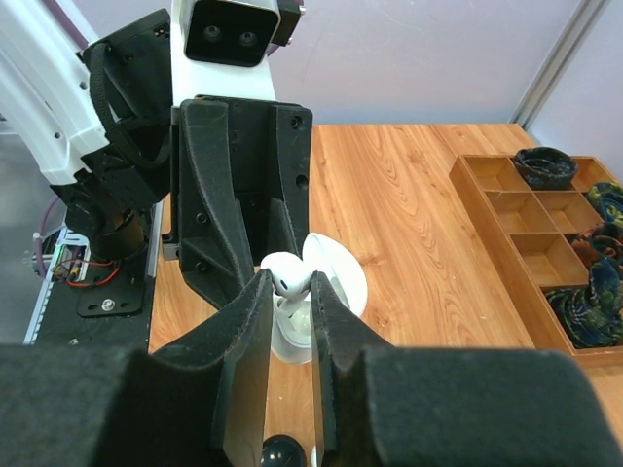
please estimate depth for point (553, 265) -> ~54.3 cm
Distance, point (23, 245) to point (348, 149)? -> ~51.0 cm
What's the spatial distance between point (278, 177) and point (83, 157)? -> ~21.2 cm
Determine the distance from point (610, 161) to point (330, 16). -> ~53.6 cm
